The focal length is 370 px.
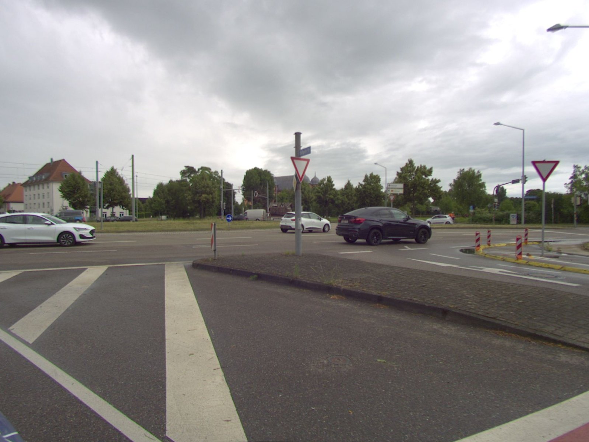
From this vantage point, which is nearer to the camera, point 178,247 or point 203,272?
point 203,272

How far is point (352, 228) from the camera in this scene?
15.9 metres

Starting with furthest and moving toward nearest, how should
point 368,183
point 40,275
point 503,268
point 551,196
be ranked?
point 368,183 → point 551,196 → point 503,268 → point 40,275

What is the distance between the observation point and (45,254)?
12.8 meters

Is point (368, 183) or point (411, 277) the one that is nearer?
point (411, 277)

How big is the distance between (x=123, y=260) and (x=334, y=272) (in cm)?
704

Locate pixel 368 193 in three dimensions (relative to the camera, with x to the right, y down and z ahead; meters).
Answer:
(13.53, -4.89, 68.48)

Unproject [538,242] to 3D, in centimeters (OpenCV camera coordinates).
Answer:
(1172, 103, 1851)

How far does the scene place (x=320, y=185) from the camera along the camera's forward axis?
7745cm

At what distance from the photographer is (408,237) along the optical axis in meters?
17.4

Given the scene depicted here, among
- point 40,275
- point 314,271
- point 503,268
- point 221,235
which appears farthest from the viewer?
point 221,235

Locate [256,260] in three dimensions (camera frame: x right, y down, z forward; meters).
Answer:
(-1.03, 1.03, 9.74)

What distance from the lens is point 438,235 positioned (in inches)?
980

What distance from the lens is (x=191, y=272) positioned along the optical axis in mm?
8897

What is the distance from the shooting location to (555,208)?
5590 centimetres

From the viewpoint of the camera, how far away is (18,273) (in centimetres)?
893

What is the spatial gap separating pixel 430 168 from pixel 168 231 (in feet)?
157

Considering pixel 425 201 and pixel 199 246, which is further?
pixel 425 201

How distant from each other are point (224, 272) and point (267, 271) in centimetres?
134

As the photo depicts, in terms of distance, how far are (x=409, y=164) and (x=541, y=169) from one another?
51331mm

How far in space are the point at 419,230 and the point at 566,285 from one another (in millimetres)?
10470

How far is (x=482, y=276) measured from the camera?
26.9ft

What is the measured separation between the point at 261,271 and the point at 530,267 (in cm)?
704
